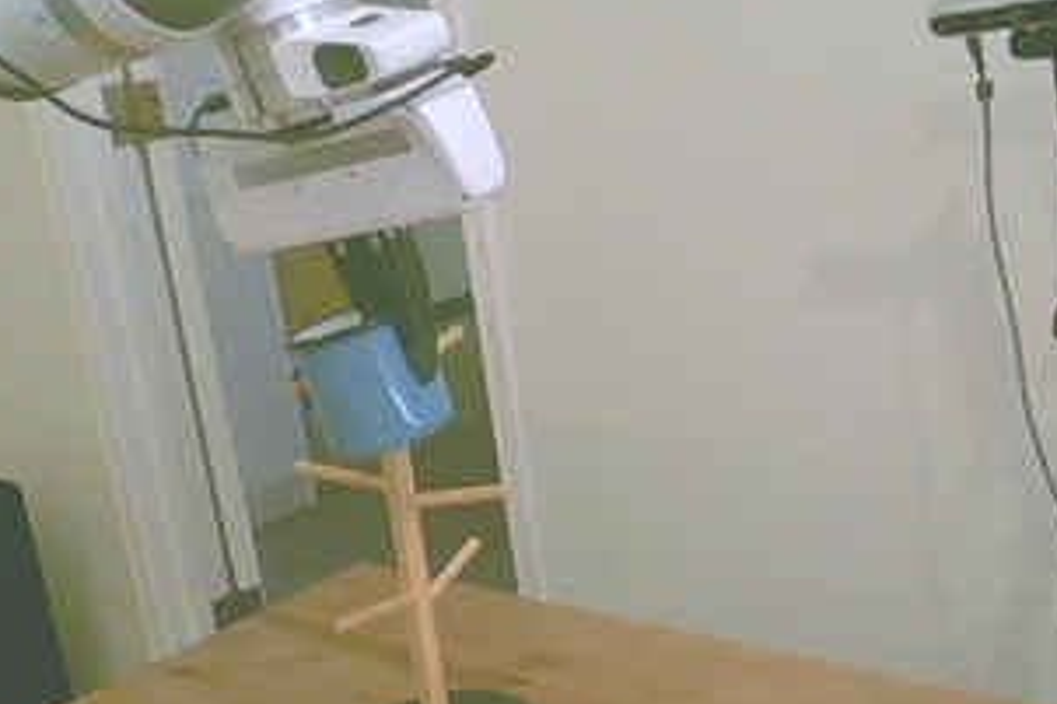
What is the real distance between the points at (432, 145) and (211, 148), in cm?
16.5
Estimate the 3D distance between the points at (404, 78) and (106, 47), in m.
0.147
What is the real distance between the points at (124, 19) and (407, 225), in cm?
20.1
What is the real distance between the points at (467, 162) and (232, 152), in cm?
16.4
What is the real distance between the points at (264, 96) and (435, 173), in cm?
10.1
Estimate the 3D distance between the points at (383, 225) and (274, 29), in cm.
12.2
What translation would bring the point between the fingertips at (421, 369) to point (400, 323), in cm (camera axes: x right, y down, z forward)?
-1.0, -2.6, -2.5
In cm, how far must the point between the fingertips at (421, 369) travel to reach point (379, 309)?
4.6
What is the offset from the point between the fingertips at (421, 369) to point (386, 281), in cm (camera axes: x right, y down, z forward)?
-1.6, -4.9, -3.5
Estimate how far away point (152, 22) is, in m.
0.648
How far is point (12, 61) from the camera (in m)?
0.696
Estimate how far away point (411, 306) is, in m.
0.806
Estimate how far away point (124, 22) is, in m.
0.648
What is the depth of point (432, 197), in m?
0.744
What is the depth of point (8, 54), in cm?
69.2
